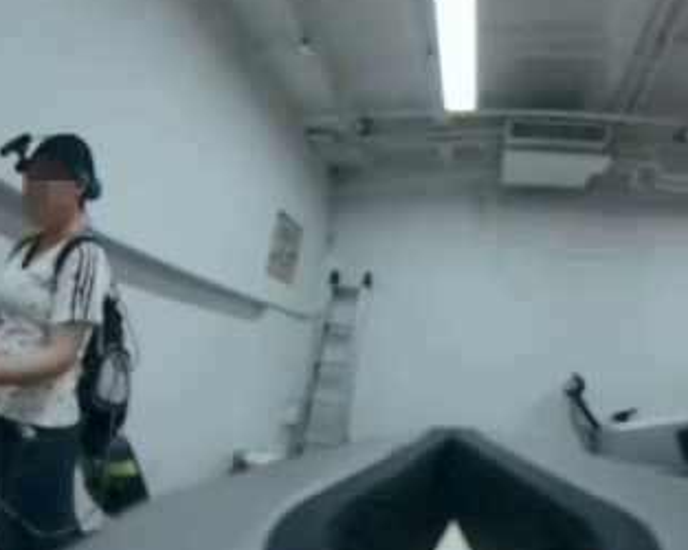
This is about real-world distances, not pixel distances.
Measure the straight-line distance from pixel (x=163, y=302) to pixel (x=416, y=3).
2.33 m
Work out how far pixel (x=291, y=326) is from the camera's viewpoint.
2.98 m
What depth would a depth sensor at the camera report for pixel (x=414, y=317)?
2.90 m
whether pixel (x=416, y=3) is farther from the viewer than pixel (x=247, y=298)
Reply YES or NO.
NO
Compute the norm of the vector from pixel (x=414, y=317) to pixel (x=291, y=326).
1.08 m
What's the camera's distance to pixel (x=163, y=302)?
1.83 m
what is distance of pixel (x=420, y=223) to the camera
3.12 m
